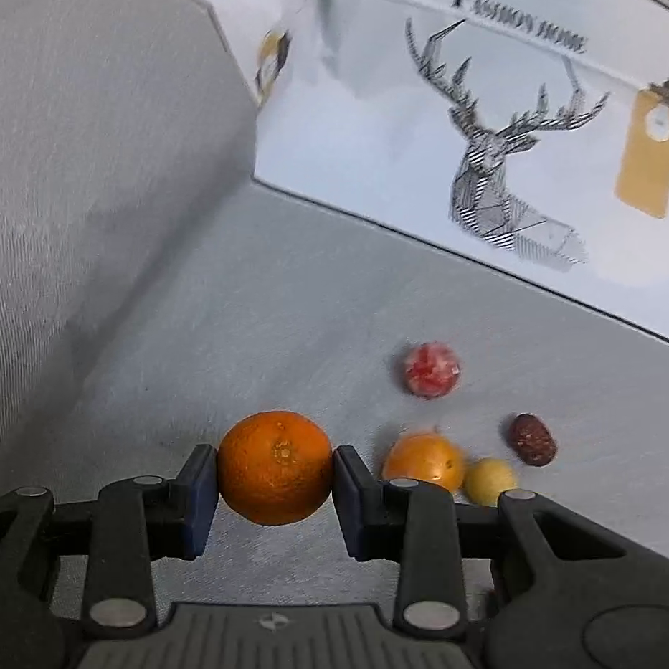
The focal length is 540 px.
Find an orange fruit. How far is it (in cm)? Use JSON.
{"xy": [276, 469], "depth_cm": 14.1}
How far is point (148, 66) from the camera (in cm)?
23.3
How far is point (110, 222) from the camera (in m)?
0.203
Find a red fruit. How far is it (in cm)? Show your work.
Pixel: (431, 365)
Edges: (432, 342), (432, 398)
Size in pixels = 398 − 342 = 56 px
True size ≈ 3.1 cm
Distance from the camera = focal length × true size ÷ size in pixels = 540 × 3.1 ÷ 56 = 29.9 cm
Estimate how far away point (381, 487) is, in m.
0.113
